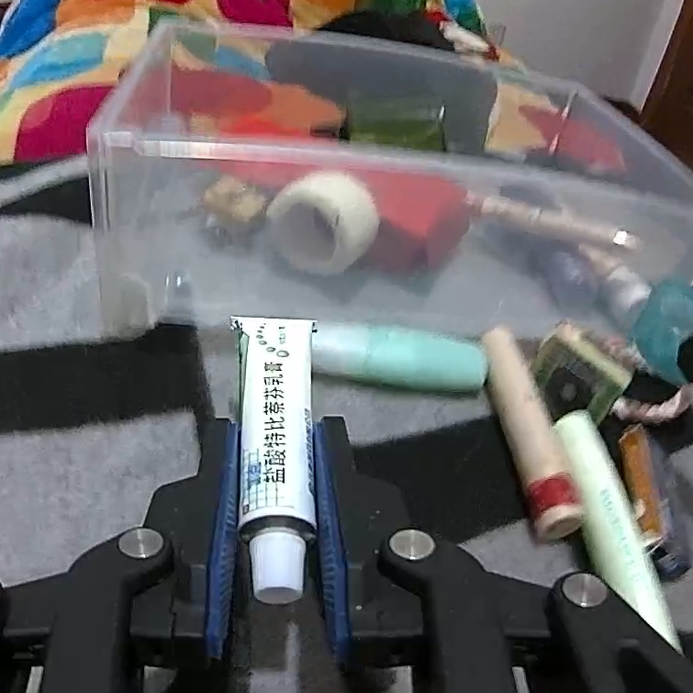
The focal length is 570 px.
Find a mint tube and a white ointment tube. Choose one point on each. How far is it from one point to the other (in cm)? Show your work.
Mint tube: at (395, 359), depth ≈ 18.3 cm
White ointment tube: at (275, 428), depth ≈ 11.7 cm
Difference across the image ≈ 3.9 cm
Depth difference = 18.3 - 11.7 = 6.6 cm
Distance = √(difference across the image² + depth difference²) = √(3.9² + 6.6²) = 7.7 cm
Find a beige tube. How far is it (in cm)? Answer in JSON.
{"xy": [532, 437], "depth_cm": 16.3}
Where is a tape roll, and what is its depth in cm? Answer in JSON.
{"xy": [326, 221], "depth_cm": 17.6}
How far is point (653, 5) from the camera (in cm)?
178.5
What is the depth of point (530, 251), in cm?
18.7
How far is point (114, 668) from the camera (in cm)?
5.3
